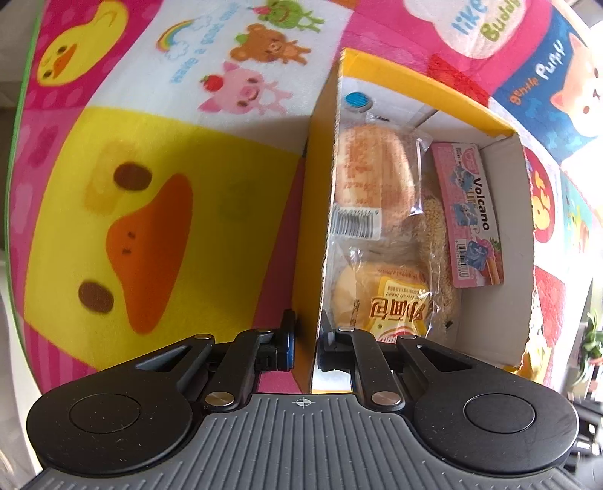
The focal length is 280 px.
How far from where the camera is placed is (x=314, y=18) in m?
0.22

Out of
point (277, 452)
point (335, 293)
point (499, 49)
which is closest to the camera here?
point (277, 452)

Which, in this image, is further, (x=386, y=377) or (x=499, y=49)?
(x=499, y=49)

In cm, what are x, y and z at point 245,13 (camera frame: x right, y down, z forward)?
(-6.1, -23.4, 20.7)

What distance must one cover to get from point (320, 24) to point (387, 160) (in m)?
0.18

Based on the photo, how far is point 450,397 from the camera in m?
0.06

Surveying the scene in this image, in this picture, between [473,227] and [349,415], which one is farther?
[473,227]

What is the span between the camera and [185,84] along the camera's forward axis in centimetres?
18.6

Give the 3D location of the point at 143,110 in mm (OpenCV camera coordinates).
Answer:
(-127, -106, 176)

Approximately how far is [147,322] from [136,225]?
0.215 feet

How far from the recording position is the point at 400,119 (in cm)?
17.5

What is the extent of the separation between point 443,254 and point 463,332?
0.07 m

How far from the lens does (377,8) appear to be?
206mm

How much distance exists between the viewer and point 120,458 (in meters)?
0.03

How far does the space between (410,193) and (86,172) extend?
9.17 inches

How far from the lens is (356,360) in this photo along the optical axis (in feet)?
0.26

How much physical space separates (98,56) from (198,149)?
18.1cm

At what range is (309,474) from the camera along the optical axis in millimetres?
38

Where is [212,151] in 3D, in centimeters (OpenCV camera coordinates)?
(-6.7, -6.8, 18.6)

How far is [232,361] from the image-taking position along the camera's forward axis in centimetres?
7.5

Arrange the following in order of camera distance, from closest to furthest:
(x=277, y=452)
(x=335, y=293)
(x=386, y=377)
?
(x=277, y=452)
(x=386, y=377)
(x=335, y=293)

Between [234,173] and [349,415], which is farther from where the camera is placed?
[234,173]

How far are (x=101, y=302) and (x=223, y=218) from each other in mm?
105
